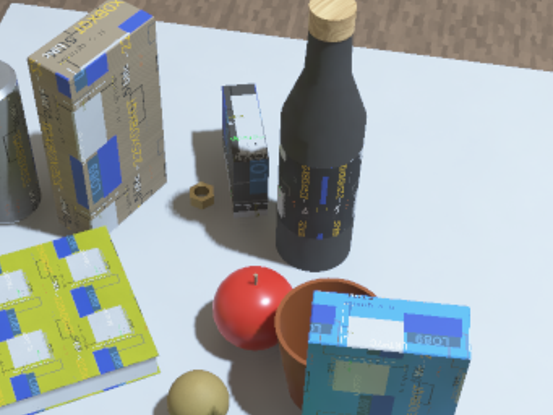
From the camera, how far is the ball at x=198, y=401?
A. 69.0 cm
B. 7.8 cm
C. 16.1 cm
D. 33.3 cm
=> A.
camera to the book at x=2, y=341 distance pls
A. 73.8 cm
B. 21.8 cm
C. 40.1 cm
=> A.
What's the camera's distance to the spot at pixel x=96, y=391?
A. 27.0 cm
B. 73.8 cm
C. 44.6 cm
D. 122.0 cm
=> B.
